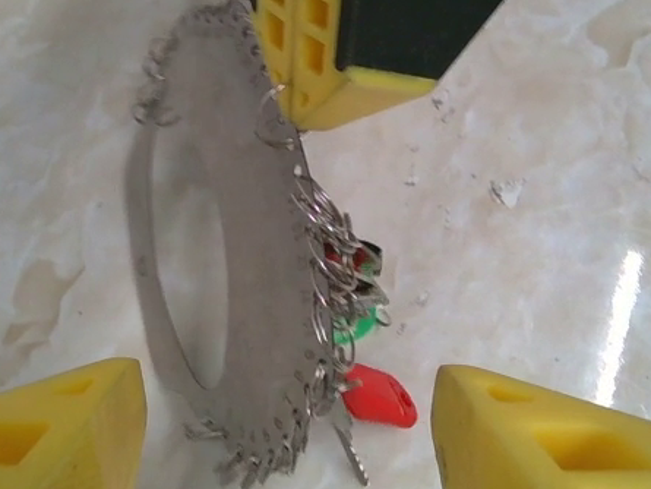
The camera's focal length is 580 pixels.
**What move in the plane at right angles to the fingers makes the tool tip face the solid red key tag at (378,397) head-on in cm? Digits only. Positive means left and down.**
(-3.3, 9.4)

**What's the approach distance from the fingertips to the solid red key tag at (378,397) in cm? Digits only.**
8.7

